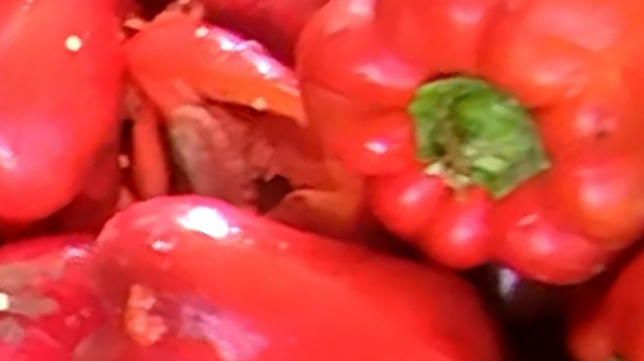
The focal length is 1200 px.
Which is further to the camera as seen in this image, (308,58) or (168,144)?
(168,144)

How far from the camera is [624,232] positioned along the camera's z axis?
296 mm

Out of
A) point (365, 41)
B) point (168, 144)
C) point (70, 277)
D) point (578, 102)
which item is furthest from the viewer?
point (168, 144)

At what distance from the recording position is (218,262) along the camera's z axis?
0.997 feet

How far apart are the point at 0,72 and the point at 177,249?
0.306 feet

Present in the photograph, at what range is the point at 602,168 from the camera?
0.932ft

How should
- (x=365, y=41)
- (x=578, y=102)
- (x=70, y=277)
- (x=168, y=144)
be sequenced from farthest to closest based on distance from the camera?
(x=168, y=144)
(x=70, y=277)
(x=365, y=41)
(x=578, y=102)

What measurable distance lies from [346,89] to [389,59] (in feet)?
0.05

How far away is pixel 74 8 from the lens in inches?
14.64

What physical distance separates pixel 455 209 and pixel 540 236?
24 millimetres

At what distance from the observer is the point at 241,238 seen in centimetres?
30.7

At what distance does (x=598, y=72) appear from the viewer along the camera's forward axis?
275 millimetres

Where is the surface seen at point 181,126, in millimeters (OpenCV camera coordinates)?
(-46, -18, 396)

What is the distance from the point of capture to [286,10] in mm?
396

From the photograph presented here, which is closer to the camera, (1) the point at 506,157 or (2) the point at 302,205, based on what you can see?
(1) the point at 506,157

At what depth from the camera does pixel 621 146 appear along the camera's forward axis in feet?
0.92

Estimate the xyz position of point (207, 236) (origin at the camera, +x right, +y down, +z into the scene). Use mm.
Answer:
(-29, 14, 307)

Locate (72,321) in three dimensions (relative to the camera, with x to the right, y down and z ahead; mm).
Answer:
(-71, 40, 343)

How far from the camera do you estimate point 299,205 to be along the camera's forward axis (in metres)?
0.35

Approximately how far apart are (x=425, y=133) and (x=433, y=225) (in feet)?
0.08

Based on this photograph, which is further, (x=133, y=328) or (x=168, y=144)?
(x=168, y=144)

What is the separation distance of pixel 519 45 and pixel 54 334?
15.7cm

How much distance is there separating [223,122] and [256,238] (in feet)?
0.31
